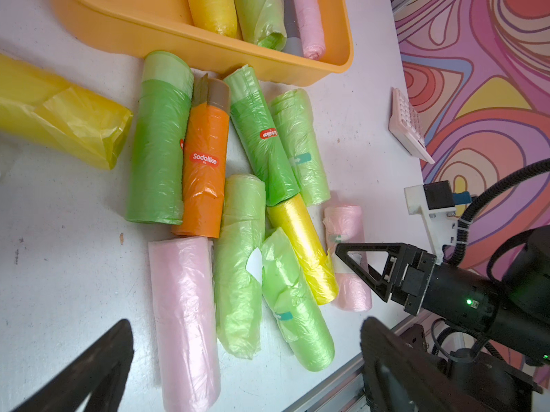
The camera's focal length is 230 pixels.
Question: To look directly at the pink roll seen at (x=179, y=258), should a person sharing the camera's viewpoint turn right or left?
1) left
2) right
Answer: 1

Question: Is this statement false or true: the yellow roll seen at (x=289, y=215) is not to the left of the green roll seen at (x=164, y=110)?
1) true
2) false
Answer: 1

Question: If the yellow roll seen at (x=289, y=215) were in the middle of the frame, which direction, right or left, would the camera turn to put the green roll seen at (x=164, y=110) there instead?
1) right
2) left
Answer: 2

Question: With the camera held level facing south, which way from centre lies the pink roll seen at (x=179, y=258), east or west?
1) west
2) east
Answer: 2

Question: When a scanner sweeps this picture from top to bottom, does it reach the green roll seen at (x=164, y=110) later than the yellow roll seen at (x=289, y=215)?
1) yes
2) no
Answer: 2

